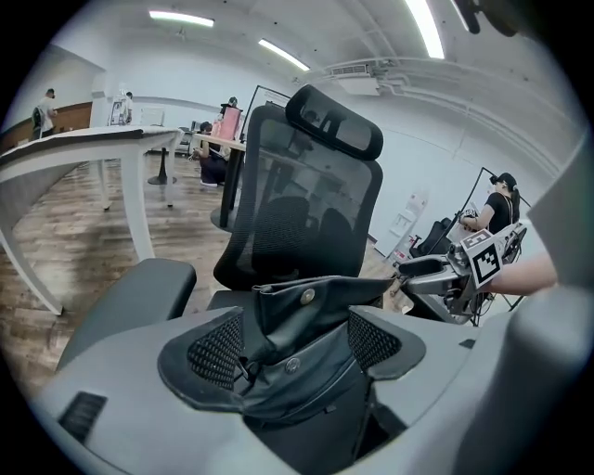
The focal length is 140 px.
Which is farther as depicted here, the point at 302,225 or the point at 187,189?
the point at 187,189

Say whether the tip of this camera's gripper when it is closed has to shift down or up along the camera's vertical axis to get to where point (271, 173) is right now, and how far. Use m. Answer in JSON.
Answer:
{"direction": "up", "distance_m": 0.226}

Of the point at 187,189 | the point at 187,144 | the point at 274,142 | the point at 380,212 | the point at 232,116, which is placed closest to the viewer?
the point at 274,142

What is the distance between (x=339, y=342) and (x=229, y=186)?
1209mm

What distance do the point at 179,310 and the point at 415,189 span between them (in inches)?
115.64

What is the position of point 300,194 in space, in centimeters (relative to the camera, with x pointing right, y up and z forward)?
(0.8, 12.1, 39.6)

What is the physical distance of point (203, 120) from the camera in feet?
8.80

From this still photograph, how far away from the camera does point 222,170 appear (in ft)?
6.05

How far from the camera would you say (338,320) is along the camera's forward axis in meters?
0.18

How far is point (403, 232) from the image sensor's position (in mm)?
1945

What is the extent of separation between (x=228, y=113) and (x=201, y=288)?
51.44 inches

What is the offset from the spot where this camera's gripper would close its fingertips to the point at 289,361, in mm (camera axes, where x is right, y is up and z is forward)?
(-17, -83, 12)

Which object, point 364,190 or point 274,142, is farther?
point 364,190

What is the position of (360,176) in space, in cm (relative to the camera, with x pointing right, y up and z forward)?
(23.5, 22.3, 47.5)

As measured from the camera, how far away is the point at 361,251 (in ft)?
1.62

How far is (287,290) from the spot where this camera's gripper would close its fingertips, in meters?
0.02

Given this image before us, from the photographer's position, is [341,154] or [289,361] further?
[341,154]

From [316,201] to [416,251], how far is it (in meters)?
2.14

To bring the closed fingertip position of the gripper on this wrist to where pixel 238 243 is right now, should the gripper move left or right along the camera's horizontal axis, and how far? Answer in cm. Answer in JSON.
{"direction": "left", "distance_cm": 15.4}

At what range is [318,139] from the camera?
0.41 meters

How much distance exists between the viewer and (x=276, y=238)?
37.6cm

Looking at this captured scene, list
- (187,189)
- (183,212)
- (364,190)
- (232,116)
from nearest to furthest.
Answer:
(364,190), (232,116), (183,212), (187,189)

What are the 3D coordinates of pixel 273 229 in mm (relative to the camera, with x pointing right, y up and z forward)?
(-65, 17, 370)

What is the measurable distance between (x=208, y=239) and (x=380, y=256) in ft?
7.86

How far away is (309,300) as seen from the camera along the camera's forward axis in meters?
0.13

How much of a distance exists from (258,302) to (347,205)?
442 mm

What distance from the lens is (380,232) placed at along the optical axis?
96.42 inches
